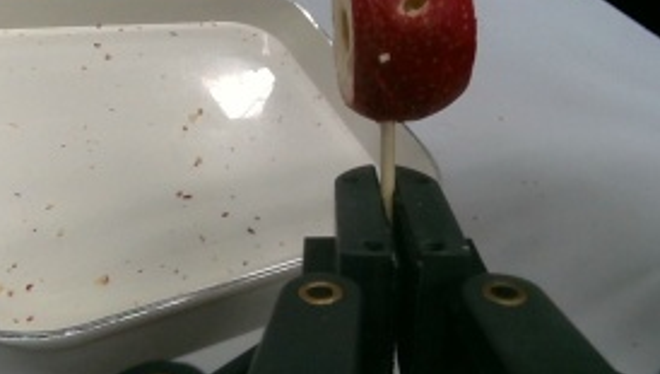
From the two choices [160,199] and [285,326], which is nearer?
[285,326]

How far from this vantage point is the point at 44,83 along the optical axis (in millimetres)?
181

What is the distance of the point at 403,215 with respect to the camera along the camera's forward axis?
87 millimetres

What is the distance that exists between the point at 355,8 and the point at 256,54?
6.21 inches

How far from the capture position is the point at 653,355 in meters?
0.18

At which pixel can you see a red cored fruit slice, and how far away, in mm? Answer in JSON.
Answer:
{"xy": [405, 27], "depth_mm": 79}

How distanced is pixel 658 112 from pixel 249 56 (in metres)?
0.25

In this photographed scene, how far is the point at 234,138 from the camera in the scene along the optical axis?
0.19 metres

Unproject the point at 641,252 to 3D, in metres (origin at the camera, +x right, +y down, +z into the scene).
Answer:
(0.127, 0.027, 0.214)

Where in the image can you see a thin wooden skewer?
(389, 153)

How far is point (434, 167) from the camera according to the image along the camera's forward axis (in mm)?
183

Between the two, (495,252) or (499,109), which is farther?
(499,109)

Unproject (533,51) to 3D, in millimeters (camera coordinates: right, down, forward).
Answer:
(126, -84, 323)

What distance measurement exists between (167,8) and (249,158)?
9.0 centimetres

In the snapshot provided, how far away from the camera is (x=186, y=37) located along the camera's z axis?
22.4 cm

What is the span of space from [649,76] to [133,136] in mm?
332

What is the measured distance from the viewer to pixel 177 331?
13.6cm

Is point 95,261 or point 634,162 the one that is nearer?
point 95,261

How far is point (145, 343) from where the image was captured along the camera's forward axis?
5.17 inches
